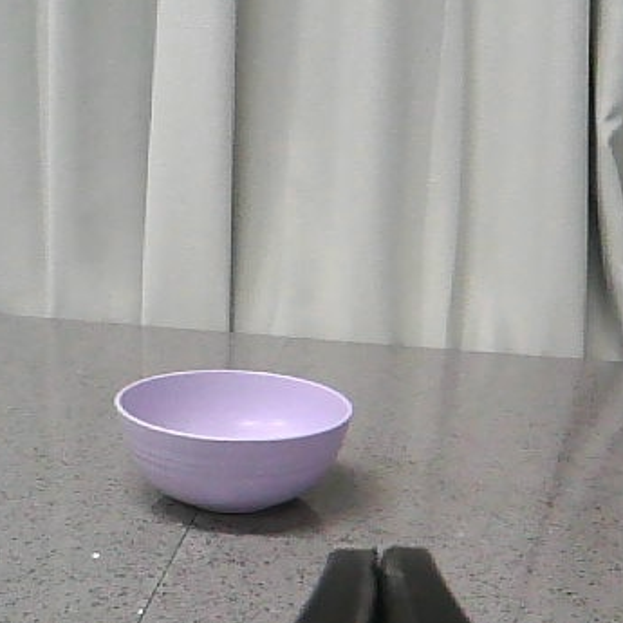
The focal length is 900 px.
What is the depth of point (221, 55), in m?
0.89
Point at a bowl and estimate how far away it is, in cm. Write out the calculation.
Position in the image: (228, 441)
Edge pixels: (127, 441), (342, 441)
Apparent span = 342 - 127 = 215 px
Physical span: about 11.5 cm
Distance from the camera = focal length * physical span / apparent span = 900 * 11.5 / 215 = 48.1 cm
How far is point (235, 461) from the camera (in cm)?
46.3
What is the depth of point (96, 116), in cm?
91.5
